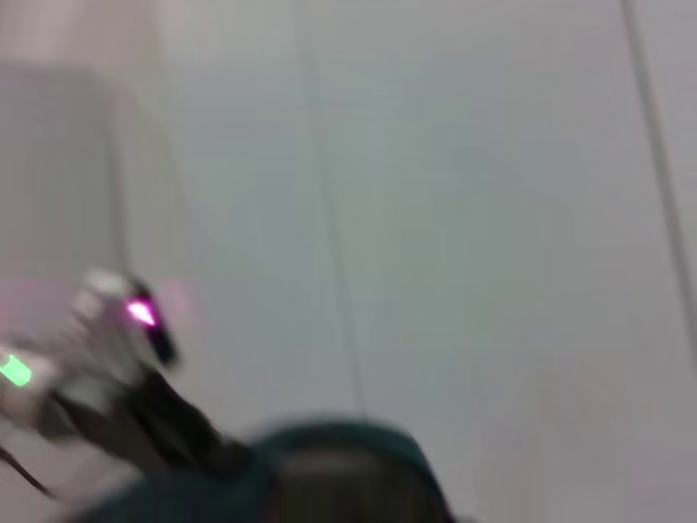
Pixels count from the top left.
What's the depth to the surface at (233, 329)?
1.012 meters
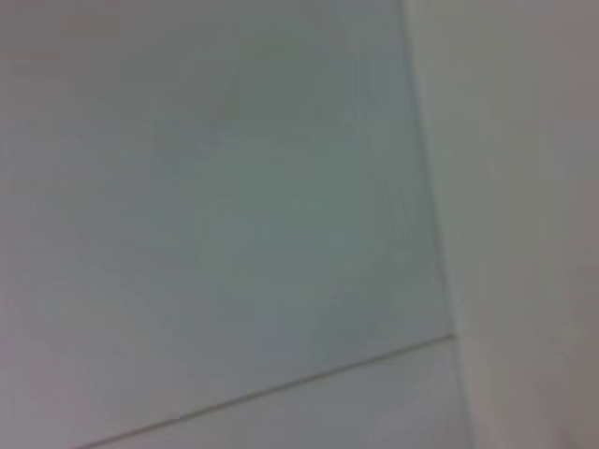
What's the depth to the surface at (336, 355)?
0.541 meters
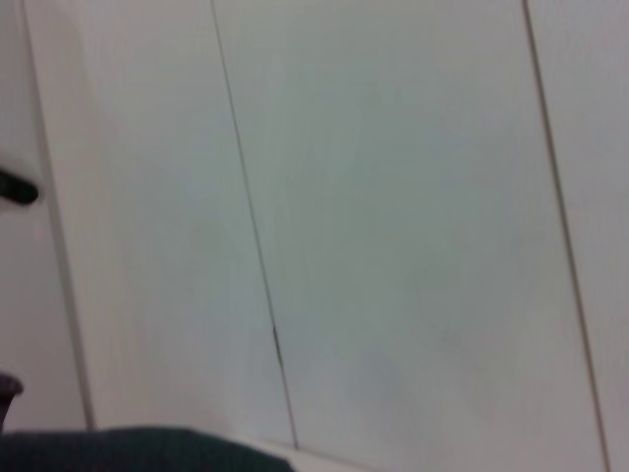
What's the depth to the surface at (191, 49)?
0.772 meters
